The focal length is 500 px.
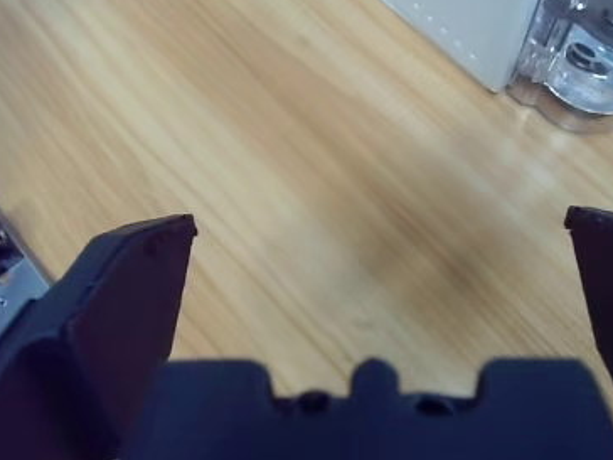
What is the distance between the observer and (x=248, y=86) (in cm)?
32.7

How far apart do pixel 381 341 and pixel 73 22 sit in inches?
11.70

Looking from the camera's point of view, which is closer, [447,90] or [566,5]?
[566,5]

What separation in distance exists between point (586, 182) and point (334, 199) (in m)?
0.147

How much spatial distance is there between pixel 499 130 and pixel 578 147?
0.154 ft

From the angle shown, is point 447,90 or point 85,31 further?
point 85,31

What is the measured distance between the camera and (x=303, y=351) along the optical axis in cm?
27.8

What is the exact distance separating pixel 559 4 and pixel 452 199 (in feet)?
0.372

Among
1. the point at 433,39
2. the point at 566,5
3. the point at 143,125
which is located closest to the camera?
the point at 566,5

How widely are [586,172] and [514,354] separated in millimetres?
114

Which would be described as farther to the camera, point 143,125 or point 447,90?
point 143,125

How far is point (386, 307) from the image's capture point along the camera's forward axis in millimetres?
275

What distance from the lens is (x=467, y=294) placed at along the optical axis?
26.8cm

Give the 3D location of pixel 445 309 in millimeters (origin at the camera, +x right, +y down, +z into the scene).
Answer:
(77, 44, 269)

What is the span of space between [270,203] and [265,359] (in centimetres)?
9.1

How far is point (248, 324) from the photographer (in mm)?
288

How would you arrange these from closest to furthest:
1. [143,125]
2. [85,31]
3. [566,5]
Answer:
[566,5]
[143,125]
[85,31]

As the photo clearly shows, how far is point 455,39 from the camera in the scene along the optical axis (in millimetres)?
287

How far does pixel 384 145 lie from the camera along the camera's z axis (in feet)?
0.985

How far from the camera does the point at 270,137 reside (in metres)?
0.316

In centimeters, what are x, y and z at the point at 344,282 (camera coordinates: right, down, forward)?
(2.2, 3.0, 28.3)

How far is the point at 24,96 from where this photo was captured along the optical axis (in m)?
0.356

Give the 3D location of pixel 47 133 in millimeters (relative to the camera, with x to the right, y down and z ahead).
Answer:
(-163, -61, 345)
